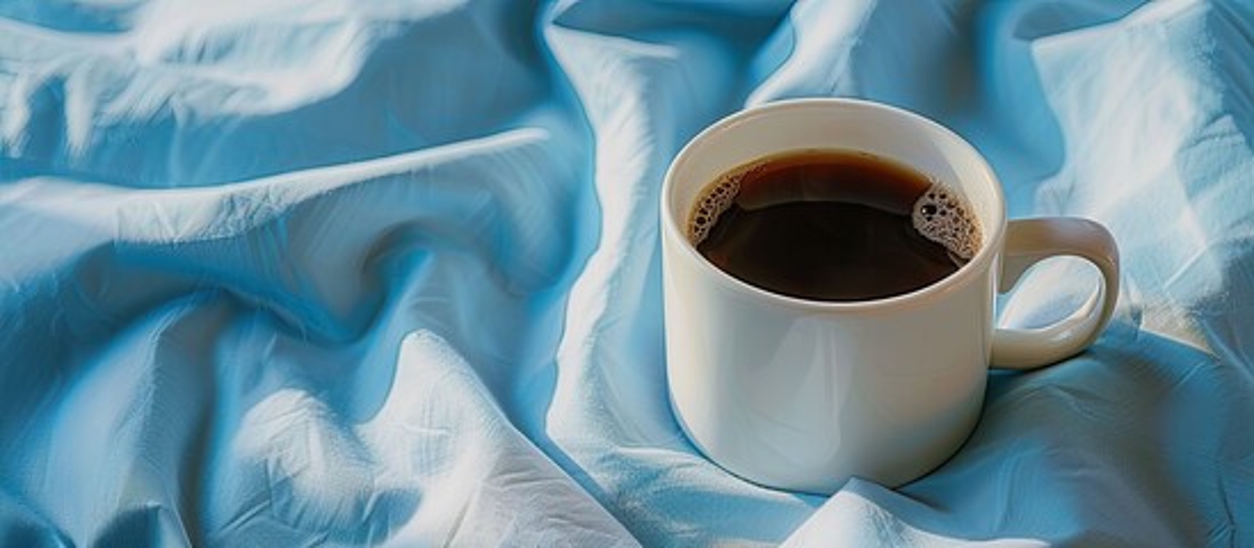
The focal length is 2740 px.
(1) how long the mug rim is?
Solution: 3 inches
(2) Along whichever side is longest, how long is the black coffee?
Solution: 3 inches
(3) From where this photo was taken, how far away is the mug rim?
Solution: 26 inches
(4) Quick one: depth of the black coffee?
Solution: 28 inches
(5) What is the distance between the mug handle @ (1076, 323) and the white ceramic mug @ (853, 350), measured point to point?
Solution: 3 inches
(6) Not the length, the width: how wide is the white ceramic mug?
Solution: 4 inches
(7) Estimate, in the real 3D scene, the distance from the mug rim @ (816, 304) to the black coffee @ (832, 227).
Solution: 2 inches
